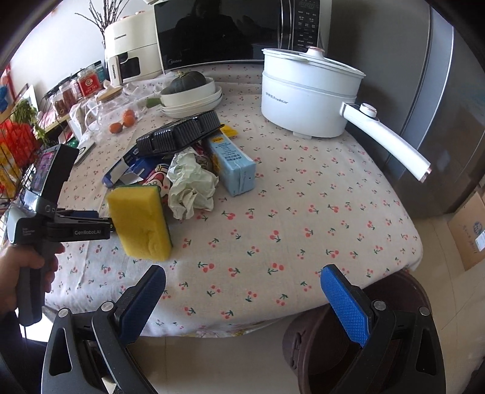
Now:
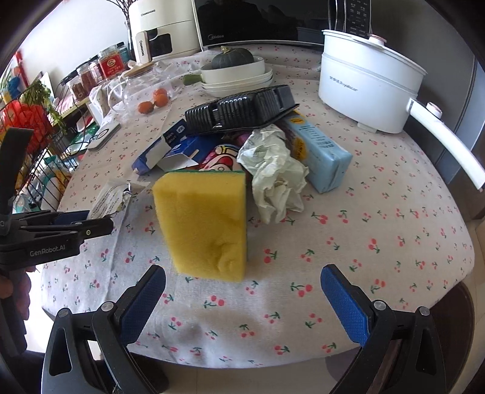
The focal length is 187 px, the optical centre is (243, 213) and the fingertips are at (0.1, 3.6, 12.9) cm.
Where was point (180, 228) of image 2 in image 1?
[123, 224]
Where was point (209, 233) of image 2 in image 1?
[138, 226]
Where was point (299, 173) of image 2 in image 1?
[207, 182]
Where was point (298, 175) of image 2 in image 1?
[207, 184]
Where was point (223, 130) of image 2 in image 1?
[159, 153]
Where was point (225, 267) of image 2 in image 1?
[152, 249]
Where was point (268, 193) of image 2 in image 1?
[179, 198]
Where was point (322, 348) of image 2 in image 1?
[221, 314]
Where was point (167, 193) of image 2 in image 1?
[114, 201]
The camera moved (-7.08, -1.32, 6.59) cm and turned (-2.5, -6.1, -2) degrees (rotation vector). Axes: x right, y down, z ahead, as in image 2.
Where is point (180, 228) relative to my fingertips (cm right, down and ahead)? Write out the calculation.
Same point in image 1: (123, 224)
Lens distortion: too large to triangulate
Depth ≈ 12.3 cm
Right of the camera ≈ -4.3 cm
Down from the camera ≈ 1.1 cm
From the fingertips = (right, down, depth) − fingertips = (-4.3, 1.1, 12.3) − (0.1, 3.6, 12.9) = (-4.4, -2.5, -0.6) cm
Would the fingertips close on that exact spot? no
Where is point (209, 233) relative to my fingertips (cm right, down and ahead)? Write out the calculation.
Same point in image 1: (138, 226)
Lens distortion: too large to triangulate
Depth ≈ 12.4 cm
Right of the camera = (x − centre x) × depth / focal length = (209 − 243) × 12.4 / 187 = -2.3 cm
Down from the camera = (y − centre y) × depth / focal length = (233 − 213) × 12.4 / 187 = 1.3 cm
From the fingertips = (right, down, depth) − fingertips = (-2.3, 1.3, 12.4) − (0.1, 3.6, 12.9) = (-2.4, -2.3, -0.5) cm
Would the fingertips close on that exact spot? no
